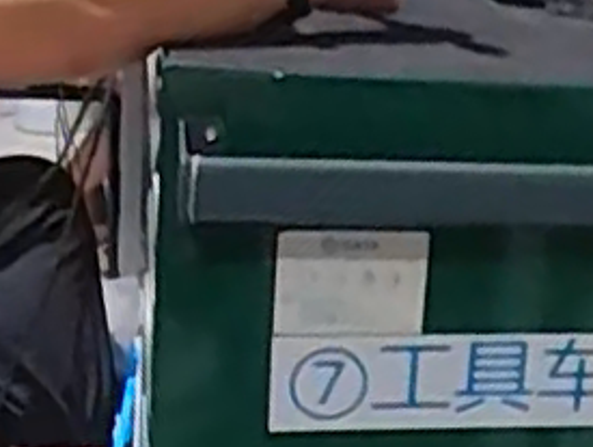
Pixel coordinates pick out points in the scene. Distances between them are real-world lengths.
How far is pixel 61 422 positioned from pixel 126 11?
1.392 ft

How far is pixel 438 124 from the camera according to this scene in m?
0.825

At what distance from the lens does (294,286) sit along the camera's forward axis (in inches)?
33.87

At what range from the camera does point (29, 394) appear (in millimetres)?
1161

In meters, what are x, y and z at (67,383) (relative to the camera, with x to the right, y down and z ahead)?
(-0.219, 0.153, 1.230)

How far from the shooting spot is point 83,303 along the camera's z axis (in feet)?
4.002

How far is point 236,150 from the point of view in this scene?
2.630 ft

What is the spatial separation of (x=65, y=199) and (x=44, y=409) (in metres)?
0.192

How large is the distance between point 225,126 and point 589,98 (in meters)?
0.243

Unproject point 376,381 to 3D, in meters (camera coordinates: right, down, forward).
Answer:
(0.056, 0.110, 0.895)

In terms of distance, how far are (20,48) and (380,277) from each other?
301 mm

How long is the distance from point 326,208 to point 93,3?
250 mm

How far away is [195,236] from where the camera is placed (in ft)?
2.694

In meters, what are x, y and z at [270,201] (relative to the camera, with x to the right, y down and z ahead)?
(-0.016, -0.013, 0.780)

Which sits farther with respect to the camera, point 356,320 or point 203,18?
point 203,18

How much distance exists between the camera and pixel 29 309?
121.9cm

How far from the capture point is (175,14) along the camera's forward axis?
940mm

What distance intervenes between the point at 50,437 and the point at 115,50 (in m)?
0.408

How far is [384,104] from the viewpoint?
2.688 feet
